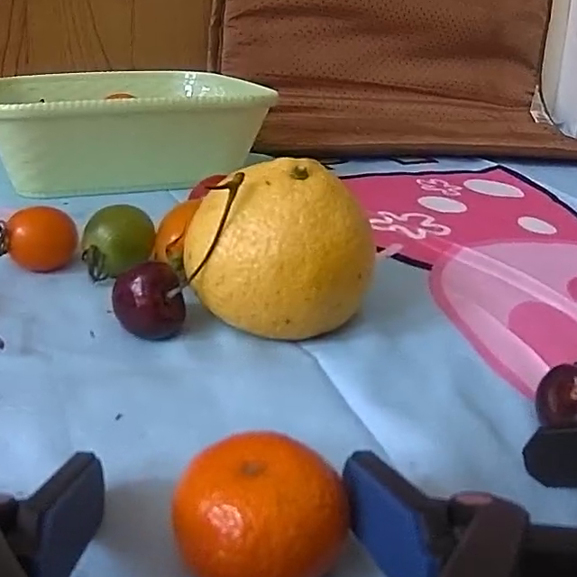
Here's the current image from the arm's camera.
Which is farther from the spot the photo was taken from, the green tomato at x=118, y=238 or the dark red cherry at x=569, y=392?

the green tomato

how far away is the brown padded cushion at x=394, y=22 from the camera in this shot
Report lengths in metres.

roughly 0.582 meters

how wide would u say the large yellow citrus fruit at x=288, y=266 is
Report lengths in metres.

roughly 0.062 meters

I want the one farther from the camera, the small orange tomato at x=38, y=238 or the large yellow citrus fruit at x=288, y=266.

the small orange tomato

